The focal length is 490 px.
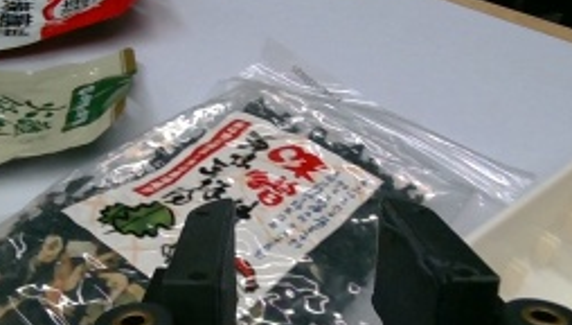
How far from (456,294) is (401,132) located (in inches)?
9.83

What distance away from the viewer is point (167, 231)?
20.9 cm

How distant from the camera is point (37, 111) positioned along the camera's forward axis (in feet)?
1.067

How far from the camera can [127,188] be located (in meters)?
0.241

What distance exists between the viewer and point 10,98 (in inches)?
12.97

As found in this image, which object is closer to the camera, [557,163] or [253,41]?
[557,163]

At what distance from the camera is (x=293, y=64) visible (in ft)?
1.242

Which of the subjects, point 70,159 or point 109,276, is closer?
point 109,276

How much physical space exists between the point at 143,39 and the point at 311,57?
142mm

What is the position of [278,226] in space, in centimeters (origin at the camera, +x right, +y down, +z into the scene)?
(-0.4, 2.9, 21.6)

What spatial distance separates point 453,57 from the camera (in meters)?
0.392

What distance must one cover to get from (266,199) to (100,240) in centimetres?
7.6

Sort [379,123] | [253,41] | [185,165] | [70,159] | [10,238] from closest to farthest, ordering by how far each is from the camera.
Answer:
[10,238], [185,165], [70,159], [379,123], [253,41]

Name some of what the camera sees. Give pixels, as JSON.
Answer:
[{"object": "clear bag", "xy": [129, 238]}]

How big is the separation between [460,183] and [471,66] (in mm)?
140

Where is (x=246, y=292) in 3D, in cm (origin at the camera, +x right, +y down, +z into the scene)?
(-1.5, 5.0, 18.6)

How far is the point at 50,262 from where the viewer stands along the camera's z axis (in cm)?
19.4

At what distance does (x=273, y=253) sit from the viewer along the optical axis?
0.665 ft
